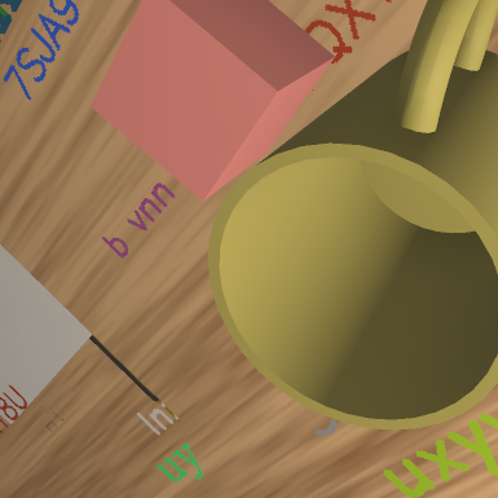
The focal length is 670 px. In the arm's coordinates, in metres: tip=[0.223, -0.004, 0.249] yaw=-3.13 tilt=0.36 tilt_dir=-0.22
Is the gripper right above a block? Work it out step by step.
Block: pixel (208, 78)
Where the gripper would land: (450, 146)
Offset right in the image ≈ -0.069 m
Offset up in the image ≈ 0.027 m
Image right, in the arm's axes = (cos(yaw), sin(yaw)) = (cos(-3.13), sin(-3.13)) = (-1.000, -0.012)
Image up, in the arm's axes = (-sin(yaw), cos(yaw)) = (0.012, -1.000)
Move = offset right × image right + offset up × image up = -0.069 × (-1.000, -0.012) + 0.027 × (0.012, -1.000) = (0.069, -0.026) m
New position = tip + move = (0.223, -0.004) + (0.069, -0.026) = (0.292, -0.030) m
Distance to move = √(0.069² + (-0.026)²) = 0.074 m
Lined up (within 0.02 m)? 0.074 ≥ 0.02, so no
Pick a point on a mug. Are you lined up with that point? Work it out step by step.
Mug: pixel (383, 247)
Where the gripper would land: (450, 146)
Offset right in the image ≈ -0.015 m
Offset up in the image ≈ -0.031 m
Image right, in the arm's axes = (cos(yaw), sin(yaw)) = (cos(-3.13), sin(-3.13)) = (-1.000, -0.012)
Image up, in the arm's axes = (-sin(yaw), cos(yaw)) = (0.012, -1.000)
Move = offset right × image right + offset up × image up = -0.015 × (-1.000, -0.012) + (-0.031) × (0.012, -1.000) = (0.015, 0.031) m
New position = tip + move = (0.223, -0.004) + (0.015, 0.031) = (0.238, 0.027) m
Distance to move = √(0.015² + 0.031²) = 0.034 m
Lined up (within 0.02 m)? 0.034 ≥ 0.02, so no
